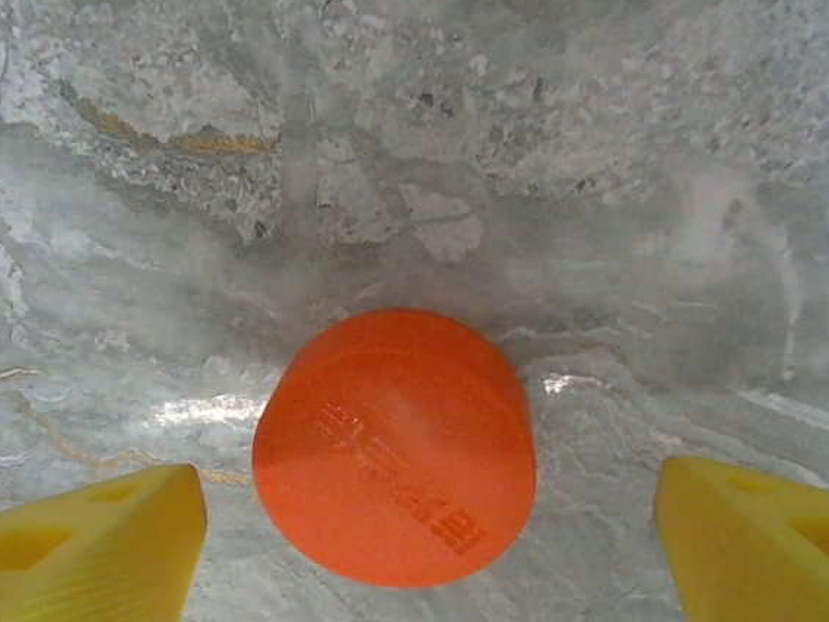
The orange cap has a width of 4.9 cm.
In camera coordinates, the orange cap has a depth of 9.7 cm.
